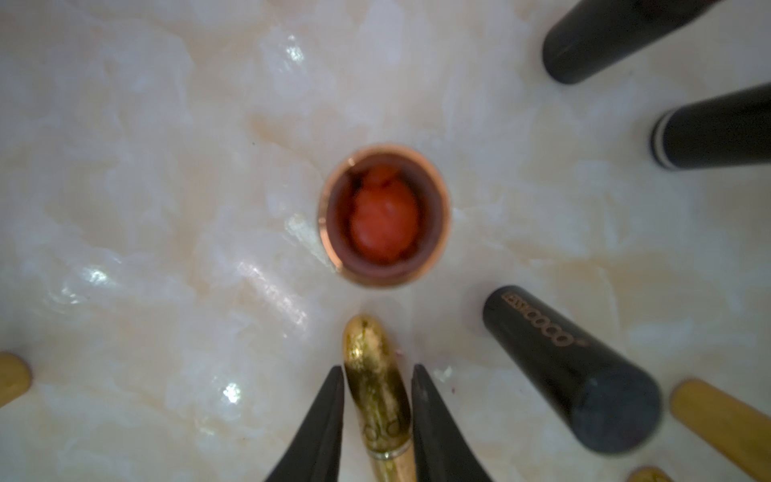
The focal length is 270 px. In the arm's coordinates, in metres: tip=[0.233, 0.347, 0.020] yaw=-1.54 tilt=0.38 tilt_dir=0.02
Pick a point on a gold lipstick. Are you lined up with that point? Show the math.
Gold lipstick: at (378, 387)
Where the gripper would land: (378, 384)
Offset right in the picture: about -0.001 m
Offset up in the picture: about 0.005 m
Picture right, in the arm's axes = (cos(yaw), sin(yaw)) = (cos(-1.54), sin(-1.54)) = (0.031, -1.000)
Picture up, in the arm's axes = (-sin(yaw), cos(yaw)) = (1.000, 0.031)
Move = offset right * picture right + offset up * picture up = -0.001 * (0.031, -1.000) + 0.005 * (1.000, 0.031) = (0.005, 0.001) m
Target = tip + move = (0.233, 0.347) + (0.005, 0.001) = (0.238, 0.348) m
Distance to move = sqrt(0.005^2 + 0.001^2) = 0.005 m
Lined up (within 0.02 m)? 0.005 < 0.02, so yes
